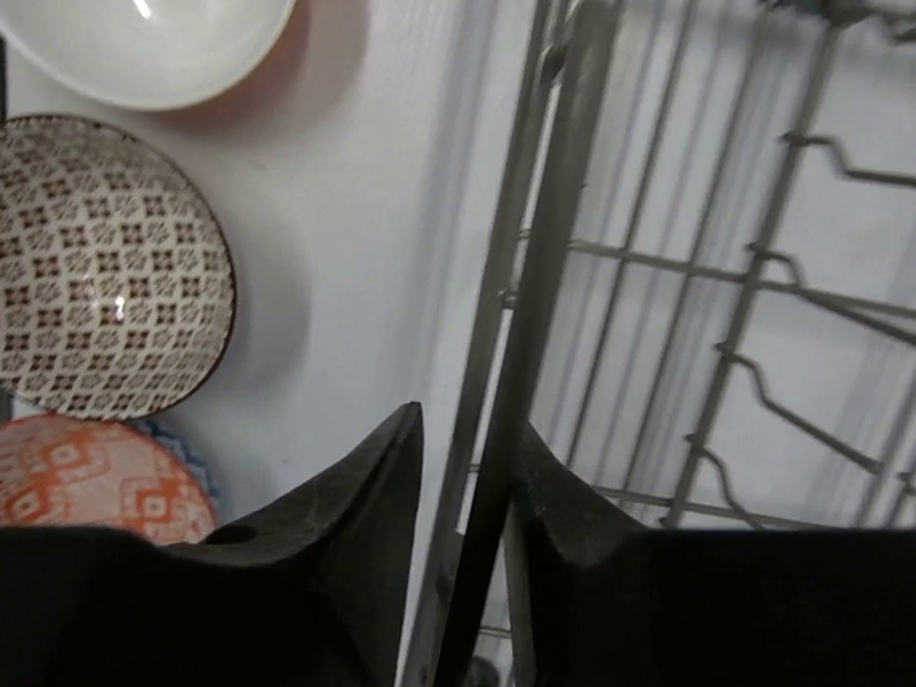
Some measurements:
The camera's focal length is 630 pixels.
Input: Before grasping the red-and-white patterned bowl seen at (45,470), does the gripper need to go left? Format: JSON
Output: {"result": true}
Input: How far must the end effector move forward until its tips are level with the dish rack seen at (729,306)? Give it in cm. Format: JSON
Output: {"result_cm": 12.3}
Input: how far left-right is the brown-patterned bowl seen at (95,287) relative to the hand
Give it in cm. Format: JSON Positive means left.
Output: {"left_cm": 16.9}
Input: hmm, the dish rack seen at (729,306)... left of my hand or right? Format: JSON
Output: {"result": "right"}
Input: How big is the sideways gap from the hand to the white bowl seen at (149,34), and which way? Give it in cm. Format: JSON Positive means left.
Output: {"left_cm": 12.9}
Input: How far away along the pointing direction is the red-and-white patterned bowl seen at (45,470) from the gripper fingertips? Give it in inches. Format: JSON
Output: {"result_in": 2.4}
